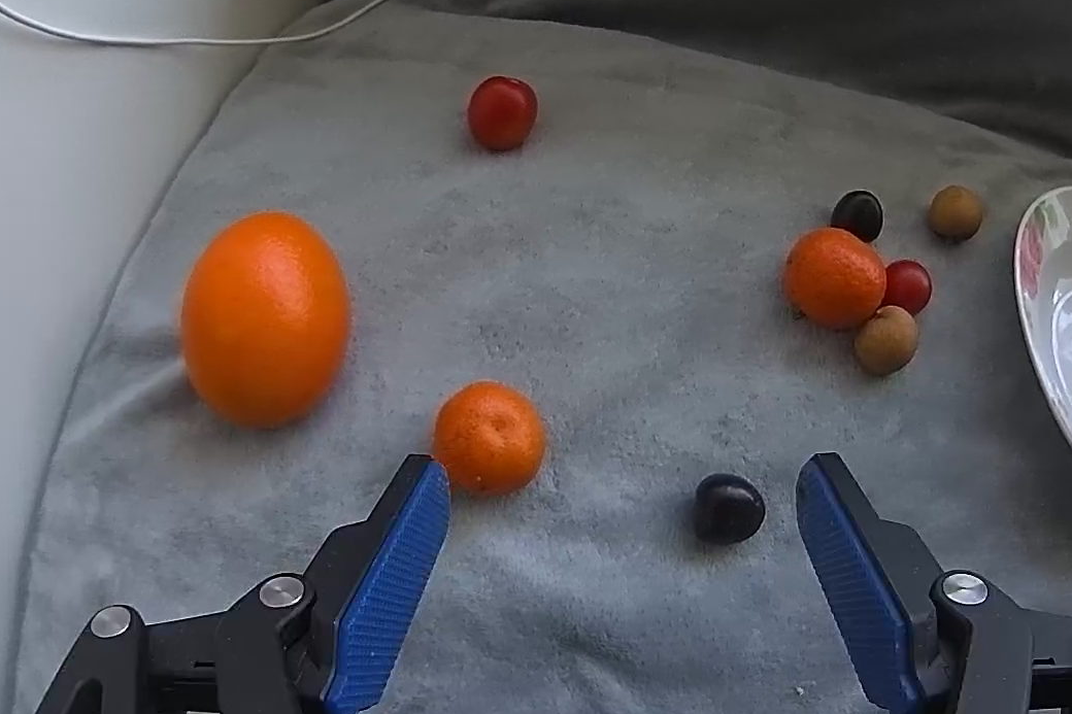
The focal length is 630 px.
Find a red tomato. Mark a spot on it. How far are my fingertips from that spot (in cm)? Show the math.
Where the fingertips would meet: at (622, 462), depth ≈ 13.1 cm
Red tomato: at (501, 113), depth ≈ 26.3 cm
Forward = object depth − fingertip depth = 26.3 − 13.1 = 13.2 cm
Right of the fingertips ≈ -5.3 cm
Down from the fingertips ≈ -11.4 cm
Distance = √(forward² + right² + down²) = √(13.2² + (-5.3)² + (-11.4)²) = 18.2 cm
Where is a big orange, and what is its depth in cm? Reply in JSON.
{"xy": [266, 295], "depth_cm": 17.7}
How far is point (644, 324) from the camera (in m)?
0.24
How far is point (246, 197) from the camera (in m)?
0.25
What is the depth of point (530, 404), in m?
0.20
